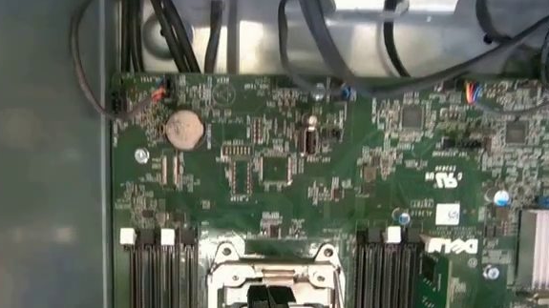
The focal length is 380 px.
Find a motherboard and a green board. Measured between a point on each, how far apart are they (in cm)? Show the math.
Motherboard: pixel (392, 208), depth ≈ 21.0 cm
Green board: pixel (422, 155), depth ≈ 20.9 cm
Offset in the image plane ≈ 3.3 cm
Depth offset = 21.0 - 20.9 = 0.1 cm
Total distance = √(offset in the image plane² + depth offset²) = √(3.3² + 0.1²) = 3.3 cm
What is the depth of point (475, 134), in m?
0.208
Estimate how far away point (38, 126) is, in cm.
13.8
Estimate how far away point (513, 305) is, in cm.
21.5
